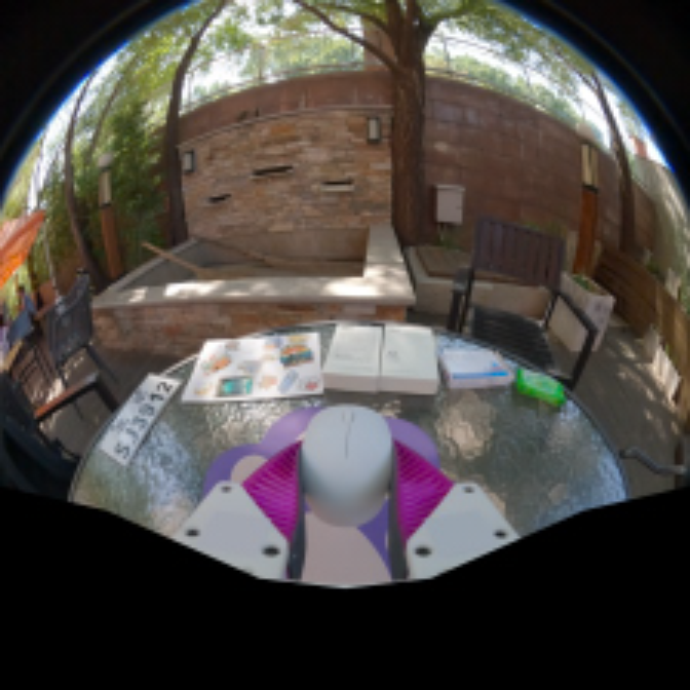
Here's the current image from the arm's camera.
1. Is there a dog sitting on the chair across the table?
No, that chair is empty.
2. From point (198, 303), how far is the brick wall seen at (309, 155)? Use centimeters.
approx. 209 centimetres
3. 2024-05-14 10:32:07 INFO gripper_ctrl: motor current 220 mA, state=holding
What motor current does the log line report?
220 mA
4. I need to know: is point (198, 303) over 82 centimetres from the camera? Return a boolean.
true
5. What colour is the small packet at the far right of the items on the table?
It is bright green.
6. Point (405, 291) is how far from the camera? Use centimeters.
approx. 123 centimetres
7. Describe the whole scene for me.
This is an outdoor patio seen through a wide round lens, with a gripper holding a pale rounded object over a glass table. On the table are a licence plate, a sheet with colourful pictures, an open white book or box, and a couple of small packets. Behind it are dark chairs, a stone-faced wall feature with a basin, and several trees.
